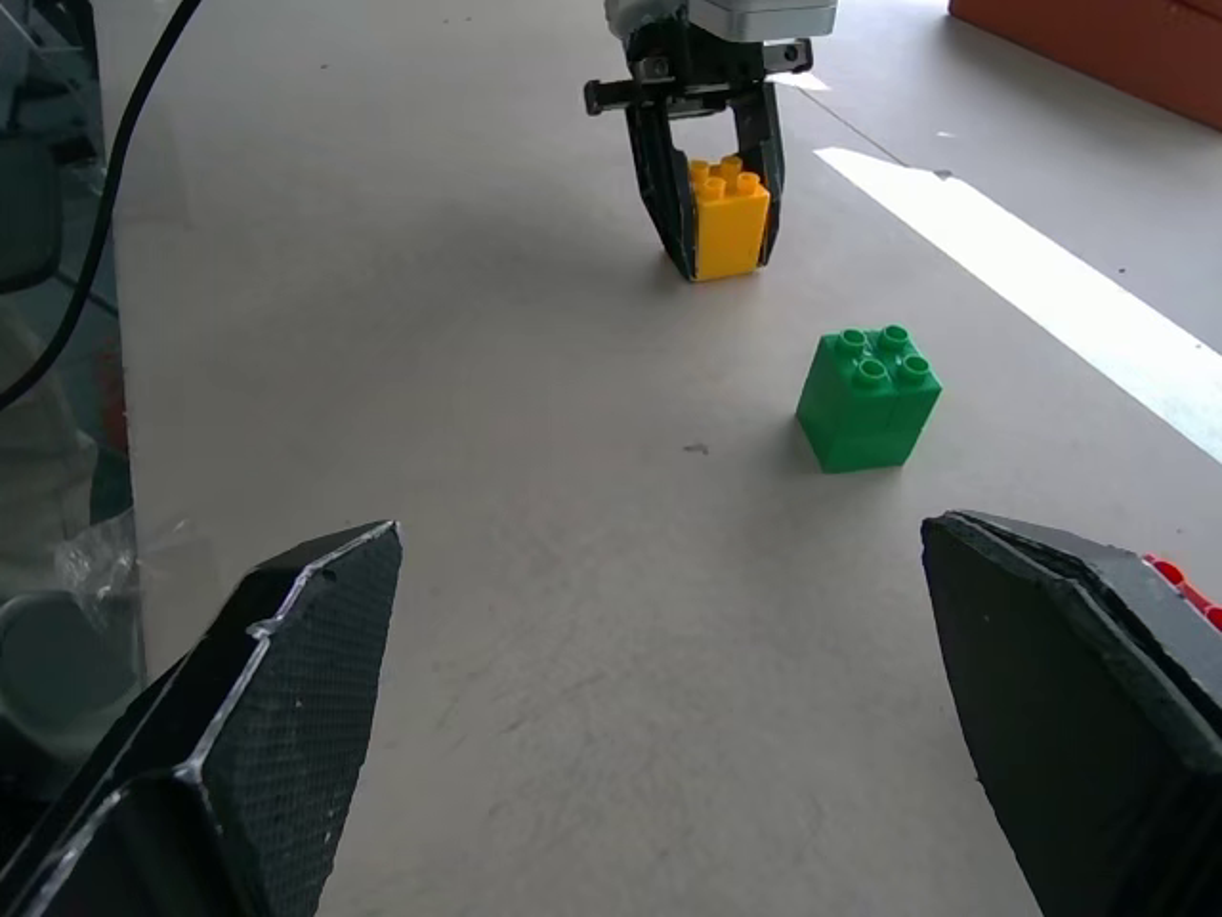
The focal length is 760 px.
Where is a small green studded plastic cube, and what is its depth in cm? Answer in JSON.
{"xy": [871, 390], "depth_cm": 23.0}
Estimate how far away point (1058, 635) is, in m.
0.069
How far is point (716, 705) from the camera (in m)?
0.198
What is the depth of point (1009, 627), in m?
0.077
